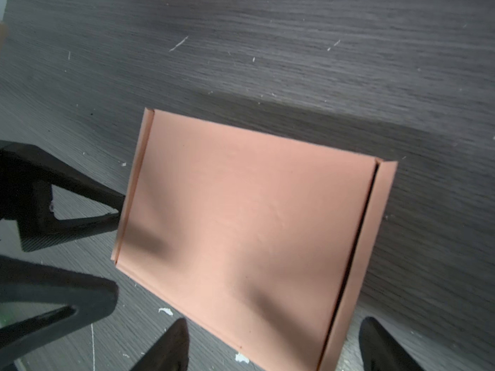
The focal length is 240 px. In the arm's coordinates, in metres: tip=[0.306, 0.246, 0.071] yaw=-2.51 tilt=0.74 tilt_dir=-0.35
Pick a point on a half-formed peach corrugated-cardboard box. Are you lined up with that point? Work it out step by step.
Half-formed peach corrugated-cardboard box: at (252, 214)
Where the gripper would land if lowered straight down: (288, 316)
Offset right in the picture ~ -0.018 m
Offset up in the picture ~ 0.043 m
Picture right, in the arm's axes = (cos(yaw), sin(yaw)) = (cos(-2.51), sin(-2.51)) = (-0.807, -0.590)
Picture up, in the arm's axes = (-sin(yaw), cos(yaw)) = (0.590, -0.807)
Move = offset right * picture right + offset up * picture up = -0.018 * (-0.807, -0.590) + 0.043 * (0.590, -0.807) = (0.040, -0.024) m
New position = tip + move = (0.306, 0.246) + (0.040, -0.024) = (0.346, 0.222) m
Distance to move = sqrt(0.040**2 + (-0.024)**2) = 0.047 m
Lined up (within 0.02 m)? 0.047 >= 0.02, so no
